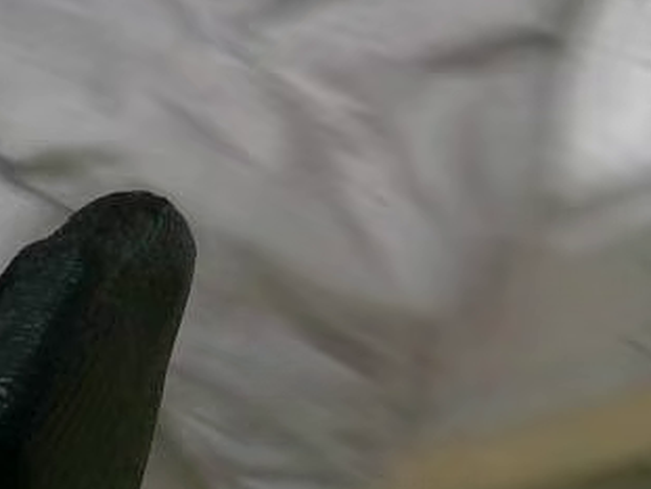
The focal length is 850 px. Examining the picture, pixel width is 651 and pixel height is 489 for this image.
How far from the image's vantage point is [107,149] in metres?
0.403

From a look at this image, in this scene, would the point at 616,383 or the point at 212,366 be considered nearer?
the point at 212,366

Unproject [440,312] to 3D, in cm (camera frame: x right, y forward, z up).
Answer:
(5.4, 40.2, -3.2)

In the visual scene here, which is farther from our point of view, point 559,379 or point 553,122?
point 559,379

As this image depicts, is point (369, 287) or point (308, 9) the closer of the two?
point (369, 287)

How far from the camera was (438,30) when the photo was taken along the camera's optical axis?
16.66 inches

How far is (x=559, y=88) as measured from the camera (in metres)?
0.452

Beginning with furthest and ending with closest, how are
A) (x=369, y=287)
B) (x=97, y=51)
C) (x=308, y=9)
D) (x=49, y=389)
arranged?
(x=97, y=51) > (x=308, y=9) > (x=369, y=287) > (x=49, y=389)

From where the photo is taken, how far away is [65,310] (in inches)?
2.83

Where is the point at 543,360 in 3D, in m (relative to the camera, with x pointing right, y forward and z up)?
(0.132, 0.514, -0.070)

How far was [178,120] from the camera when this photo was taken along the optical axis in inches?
16.19

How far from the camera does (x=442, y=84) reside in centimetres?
41.5

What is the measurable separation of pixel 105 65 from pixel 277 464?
0.899ft

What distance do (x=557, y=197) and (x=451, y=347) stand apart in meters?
0.099

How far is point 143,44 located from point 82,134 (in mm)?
151

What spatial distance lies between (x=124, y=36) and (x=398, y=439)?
0.309 m

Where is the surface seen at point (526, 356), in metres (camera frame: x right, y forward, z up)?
(0.120, 0.508, -0.066)

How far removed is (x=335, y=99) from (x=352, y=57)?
26 millimetres

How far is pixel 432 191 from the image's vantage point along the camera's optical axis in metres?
0.403

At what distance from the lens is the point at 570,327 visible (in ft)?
1.632

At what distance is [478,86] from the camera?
41.7 centimetres

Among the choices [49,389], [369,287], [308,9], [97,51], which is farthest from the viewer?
[97,51]

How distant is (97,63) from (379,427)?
0.942ft
